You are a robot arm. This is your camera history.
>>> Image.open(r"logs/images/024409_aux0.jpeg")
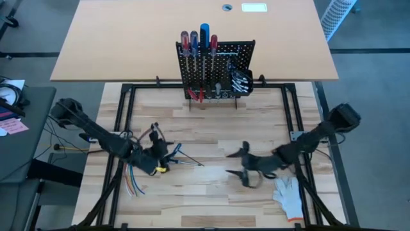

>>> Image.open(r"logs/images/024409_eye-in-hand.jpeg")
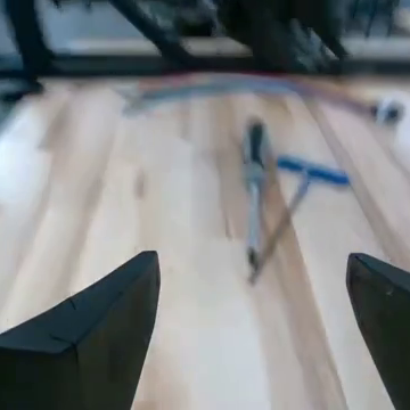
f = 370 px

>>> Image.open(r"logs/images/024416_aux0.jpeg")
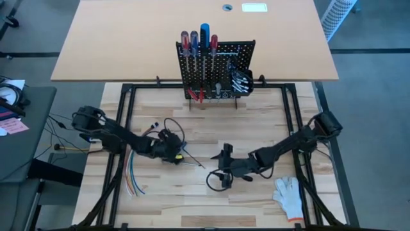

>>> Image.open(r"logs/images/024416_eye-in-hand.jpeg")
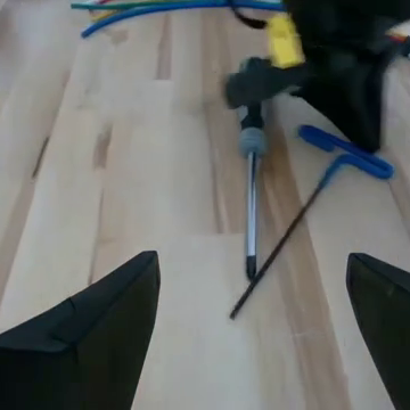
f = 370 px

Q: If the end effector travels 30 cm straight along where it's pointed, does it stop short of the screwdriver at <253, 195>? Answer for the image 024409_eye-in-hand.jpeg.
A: no
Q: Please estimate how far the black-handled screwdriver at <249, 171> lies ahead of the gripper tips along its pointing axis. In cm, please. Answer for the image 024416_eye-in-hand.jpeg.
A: 16.2
